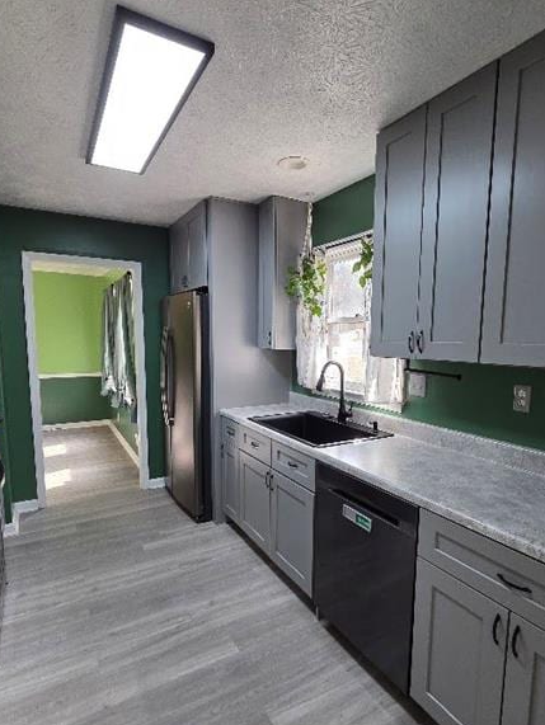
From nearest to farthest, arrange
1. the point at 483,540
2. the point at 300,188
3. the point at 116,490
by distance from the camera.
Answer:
the point at 483,540, the point at 300,188, the point at 116,490

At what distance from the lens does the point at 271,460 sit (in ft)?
8.51

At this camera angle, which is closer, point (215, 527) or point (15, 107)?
point (15, 107)

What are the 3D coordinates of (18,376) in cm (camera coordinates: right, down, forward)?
(-208, 13, 364)

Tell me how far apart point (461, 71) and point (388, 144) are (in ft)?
1.50

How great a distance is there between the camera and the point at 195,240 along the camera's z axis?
11.5 feet

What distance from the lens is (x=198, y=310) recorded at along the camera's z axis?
10.5 ft

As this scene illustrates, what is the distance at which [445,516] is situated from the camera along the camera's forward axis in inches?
55.3

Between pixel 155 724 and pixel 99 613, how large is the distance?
84 centimetres

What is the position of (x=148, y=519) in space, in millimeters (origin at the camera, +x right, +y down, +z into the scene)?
(-1010, 1294, 3464)

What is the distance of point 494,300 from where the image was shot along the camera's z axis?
162 centimetres

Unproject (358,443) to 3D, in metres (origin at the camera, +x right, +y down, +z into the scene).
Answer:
(0.47, 0.45, 2.28)

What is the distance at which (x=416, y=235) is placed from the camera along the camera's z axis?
6.47 feet

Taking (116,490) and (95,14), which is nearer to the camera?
(95,14)

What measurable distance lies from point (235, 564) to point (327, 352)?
1582 mm

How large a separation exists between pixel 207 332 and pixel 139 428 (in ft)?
5.13

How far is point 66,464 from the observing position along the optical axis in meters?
4.96

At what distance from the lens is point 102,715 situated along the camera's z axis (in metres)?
1.65

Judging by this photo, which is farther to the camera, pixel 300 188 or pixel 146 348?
pixel 146 348

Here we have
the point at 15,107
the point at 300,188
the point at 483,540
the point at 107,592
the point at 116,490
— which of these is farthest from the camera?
the point at 116,490

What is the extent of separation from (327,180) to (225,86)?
3.87ft

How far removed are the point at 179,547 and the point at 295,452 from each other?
1.32 meters

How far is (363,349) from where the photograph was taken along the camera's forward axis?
283 centimetres
